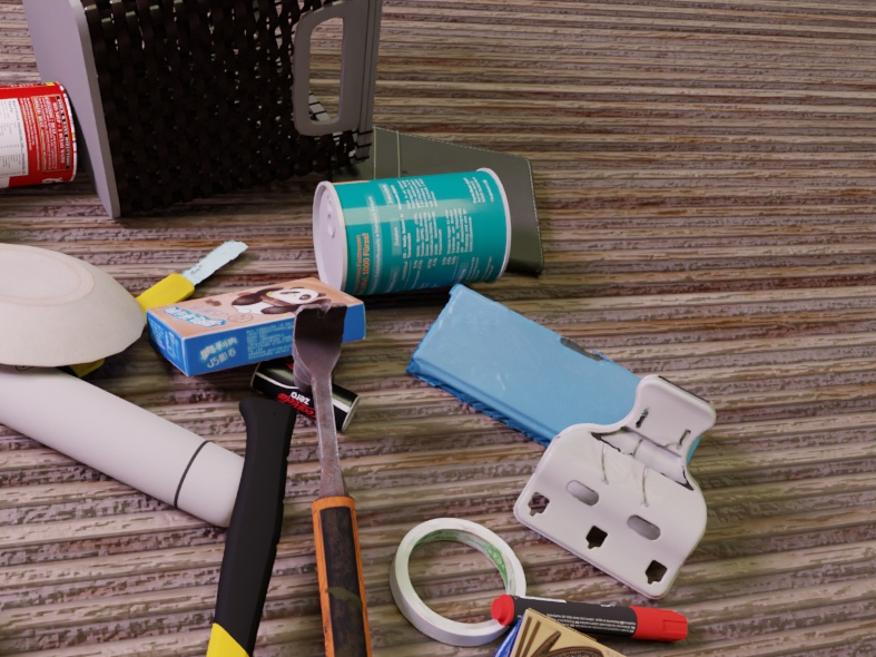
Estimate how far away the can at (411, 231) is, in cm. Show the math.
Edges: (313, 241), (510, 224)
Physical size ≈ 16.9 cm
Apparent size = √((510 − 313)² + (241 − 224)²) = 198 px
Focal length ≈ 1020 px
Depth = focal length × physical size / apparent size = 1020 × 16.9 / 198 = 87.1 cm
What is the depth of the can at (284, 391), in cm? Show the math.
Edges: (256, 367), (351, 415)
Physical size ≈ 8.3 cm
Apparent size = √((351 − 256)² + (415 − 367)²) = 106 px
Depth = focal length × physical size / apparent size = 1020 × 8.3 / 106 = 79.9 cm
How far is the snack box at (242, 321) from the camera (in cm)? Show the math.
Edges: (153, 346), (363, 303)
Physical size ≈ 16.8 cm
Apparent size = √((363 − 153)² + (346 − 303)²) = 214 px
Depth = focal length × physical size / apparent size = 1020 × 16.8 / 214 = 80.1 cm
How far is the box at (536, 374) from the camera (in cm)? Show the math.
Edges: (431, 323), (614, 422)
Physical size ≈ 17.0 cm
Apparent size = √((614 − 431)² + (422 − 323)²) = 208 px
Depth = focal length × physical size / apparent size = 1020 × 17.0 / 208 = 83.4 cm
